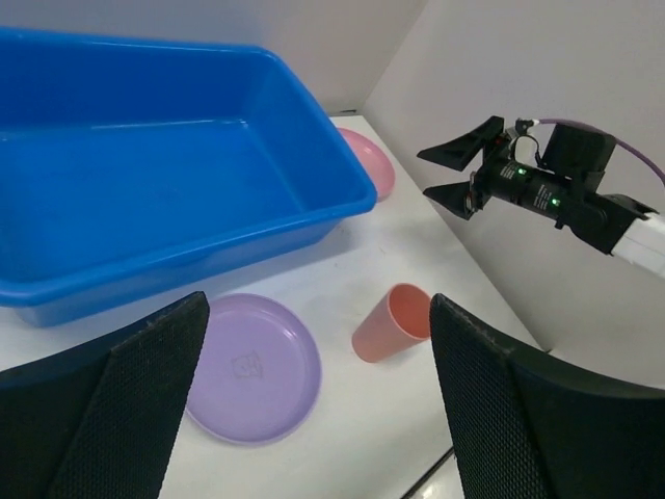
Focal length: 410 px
- range to the coral-red cup at (396, 326): 53.6 centimeters
- range to the blue plastic bin at (164, 165): 66.3 centimeters
- range to the pink plate at (372, 158): 94.4 centimeters
- range to the lilac plate at (257, 376): 54.0 centimeters
